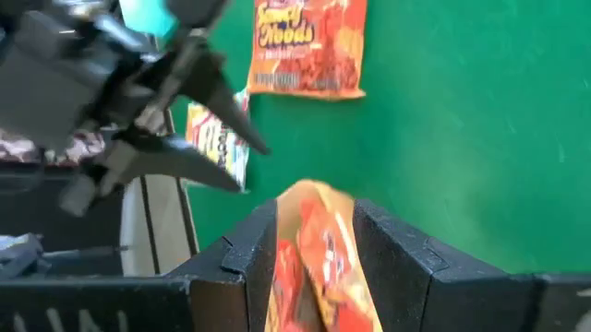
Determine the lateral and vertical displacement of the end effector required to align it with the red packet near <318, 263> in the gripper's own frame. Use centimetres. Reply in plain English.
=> The gripper should go 0.5cm to the right and 8.6cm down.
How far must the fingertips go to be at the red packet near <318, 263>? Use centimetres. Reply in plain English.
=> 12.1cm, roughly.
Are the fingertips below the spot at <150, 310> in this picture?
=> No.
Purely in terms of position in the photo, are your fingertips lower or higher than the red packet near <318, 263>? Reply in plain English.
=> The fingertips are higher in the photo.
